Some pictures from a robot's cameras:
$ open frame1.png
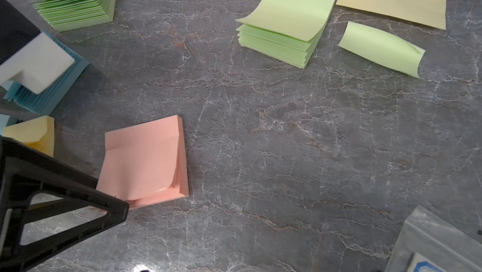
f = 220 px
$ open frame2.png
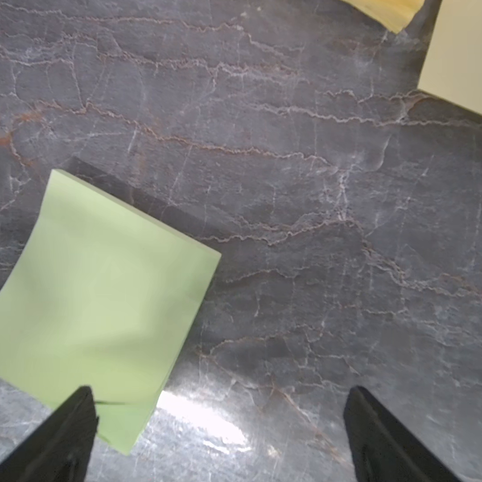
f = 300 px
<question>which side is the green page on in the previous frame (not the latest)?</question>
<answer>right</answer>
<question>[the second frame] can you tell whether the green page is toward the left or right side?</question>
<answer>left</answer>
